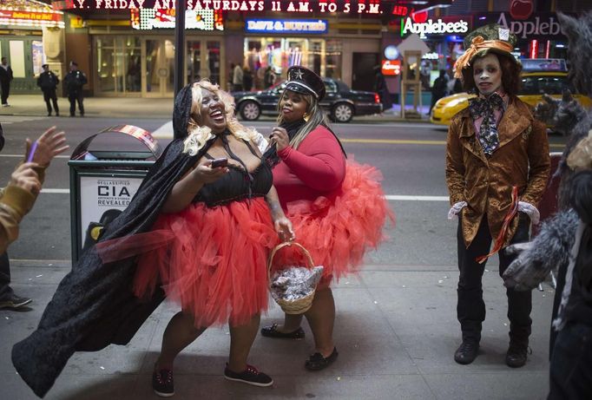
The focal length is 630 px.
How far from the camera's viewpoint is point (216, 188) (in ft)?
10.7

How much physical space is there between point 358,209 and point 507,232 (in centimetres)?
87

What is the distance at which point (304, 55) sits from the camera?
28344mm

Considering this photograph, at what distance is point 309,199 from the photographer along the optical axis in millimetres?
3773

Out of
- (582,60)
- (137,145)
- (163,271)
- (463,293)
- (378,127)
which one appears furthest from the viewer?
(378,127)

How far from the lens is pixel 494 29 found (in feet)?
12.3

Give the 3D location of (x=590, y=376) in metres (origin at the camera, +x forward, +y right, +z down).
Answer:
(2.14, 1.00, 0.60)

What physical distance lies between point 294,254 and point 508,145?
139cm

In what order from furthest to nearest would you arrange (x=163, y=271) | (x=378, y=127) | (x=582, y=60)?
(x=378, y=127)
(x=163, y=271)
(x=582, y=60)

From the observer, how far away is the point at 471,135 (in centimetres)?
373

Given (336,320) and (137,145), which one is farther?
(137,145)

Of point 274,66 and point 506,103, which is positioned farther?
point 274,66

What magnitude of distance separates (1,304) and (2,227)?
8.15 feet

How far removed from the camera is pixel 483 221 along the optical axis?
147 inches

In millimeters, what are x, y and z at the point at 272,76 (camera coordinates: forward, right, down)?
(26672, -1012, -5227)

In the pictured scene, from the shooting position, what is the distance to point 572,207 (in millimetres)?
2365

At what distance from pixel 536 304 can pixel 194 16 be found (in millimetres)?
25073

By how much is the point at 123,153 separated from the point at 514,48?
284 centimetres

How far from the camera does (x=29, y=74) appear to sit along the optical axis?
733 inches

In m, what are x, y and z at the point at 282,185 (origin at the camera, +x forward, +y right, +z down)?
(3.79, -0.08, -0.09)

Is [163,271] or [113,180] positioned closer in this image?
[163,271]

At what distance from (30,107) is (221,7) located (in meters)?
12.3

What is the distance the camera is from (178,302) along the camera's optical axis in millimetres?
3205
